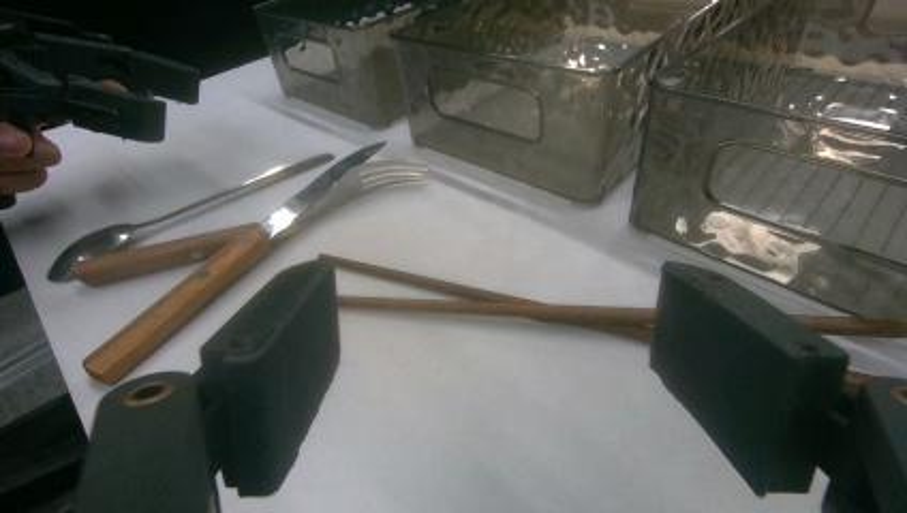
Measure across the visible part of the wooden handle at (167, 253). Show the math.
Real size ≈ 8.2 cm
Edge pixels: (77, 276), (233, 238)
Size in pixels = √((233 - 77)² + (276 - 238)²) = 161 px
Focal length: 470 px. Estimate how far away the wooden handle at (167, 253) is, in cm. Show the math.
Distance = focal length × real size / size in pixels = 470 × 8.2 / 161 = 23.9 cm
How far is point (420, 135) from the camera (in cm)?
32.6
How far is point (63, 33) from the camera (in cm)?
29.9
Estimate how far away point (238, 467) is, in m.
0.07
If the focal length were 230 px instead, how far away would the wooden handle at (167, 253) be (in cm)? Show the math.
Distance = focal length × real size / size in pixels = 230 × 8.2 / 161 = 11.7 cm
